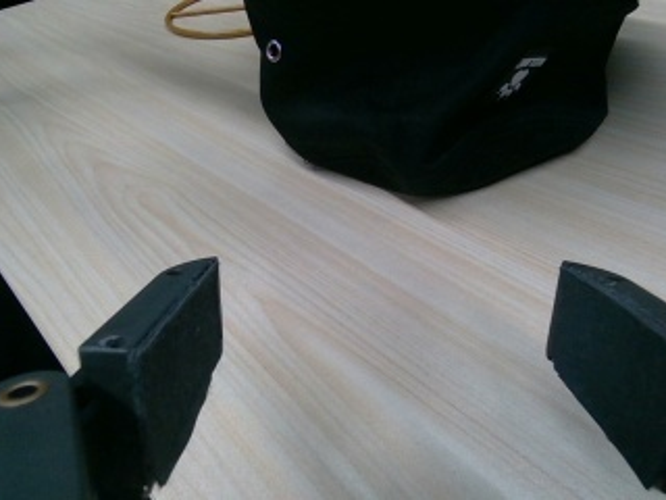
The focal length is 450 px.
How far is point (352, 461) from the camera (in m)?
0.131
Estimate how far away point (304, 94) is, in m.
0.217
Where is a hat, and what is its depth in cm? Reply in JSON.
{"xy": [442, 94], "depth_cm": 18.9}
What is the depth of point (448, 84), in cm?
18.9
